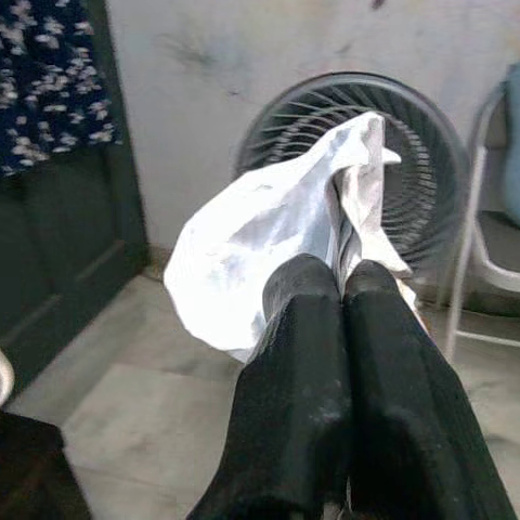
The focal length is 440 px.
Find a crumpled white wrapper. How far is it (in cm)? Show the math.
Location: (286, 222)
Opposite edges: (164, 281), (381, 213)
Span in the image = √((381 − 164)² + (281 − 213)²) = 227 px
True span ≈ 5.9 cm
Distance = focal length × true span ÷ span in the image = 440 × 5.9 ÷ 227 = 11.4 cm
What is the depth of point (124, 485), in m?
0.863
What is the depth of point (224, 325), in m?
0.111
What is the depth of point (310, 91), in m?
0.468
